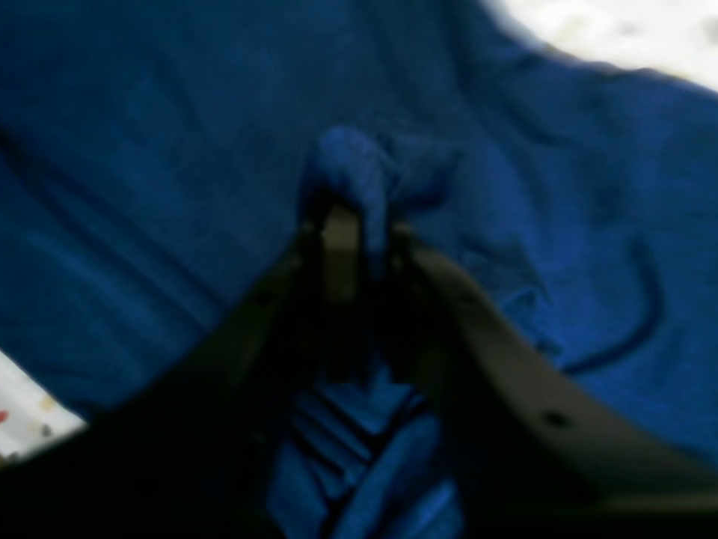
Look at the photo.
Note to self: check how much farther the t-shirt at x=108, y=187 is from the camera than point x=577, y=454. Behind point x=577, y=454, at a greater camera distance, sits the t-shirt at x=108, y=187, by 15.3 cm.
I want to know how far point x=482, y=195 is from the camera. The depth of point x=482, y=195 is 17.6 cm.
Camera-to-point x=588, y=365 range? In camera coordinates, point x=588, y=365 has a depth of 17.2 cm.
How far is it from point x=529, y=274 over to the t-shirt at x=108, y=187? The 3D distance between point x=529, y=274 and the t-shirt at x=108, y=187 comes to 20.2 cm.
